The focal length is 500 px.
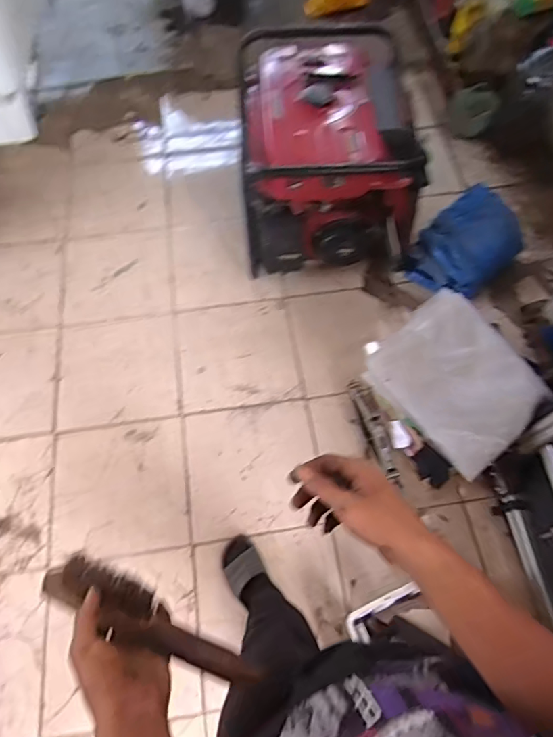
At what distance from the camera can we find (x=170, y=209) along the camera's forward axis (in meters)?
1.944

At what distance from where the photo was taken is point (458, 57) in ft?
6.984

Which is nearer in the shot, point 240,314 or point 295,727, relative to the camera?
point 295,727

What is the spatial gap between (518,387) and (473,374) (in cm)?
11.2

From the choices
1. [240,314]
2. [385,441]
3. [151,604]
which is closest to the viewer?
[151,604]

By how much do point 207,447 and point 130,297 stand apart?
0.625 m

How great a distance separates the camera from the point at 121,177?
203.1 cm

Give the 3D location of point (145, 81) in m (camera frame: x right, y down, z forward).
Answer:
(-0.565, -1.233, 2.131)

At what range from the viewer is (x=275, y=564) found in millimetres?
1386

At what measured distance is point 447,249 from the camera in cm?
171.3

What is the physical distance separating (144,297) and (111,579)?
1402mm

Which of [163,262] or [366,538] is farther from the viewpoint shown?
[163,262]

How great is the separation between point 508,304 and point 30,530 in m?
1.735

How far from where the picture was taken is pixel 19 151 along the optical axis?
1.992 m

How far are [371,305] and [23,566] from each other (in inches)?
54.29

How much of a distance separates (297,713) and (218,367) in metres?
1.337

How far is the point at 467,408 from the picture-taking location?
4.212 ft

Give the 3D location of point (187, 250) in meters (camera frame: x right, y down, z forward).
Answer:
(-0.332, -0.441, 1.854)

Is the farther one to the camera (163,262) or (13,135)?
(163,262)

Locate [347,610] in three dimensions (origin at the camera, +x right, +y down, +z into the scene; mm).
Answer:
(191, 654, 1339)

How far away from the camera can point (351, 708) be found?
1.248ft

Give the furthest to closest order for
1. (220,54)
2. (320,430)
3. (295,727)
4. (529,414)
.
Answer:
(220,54) → (320,430) → (529,414) → (295,727)

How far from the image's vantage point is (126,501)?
4.911 ft
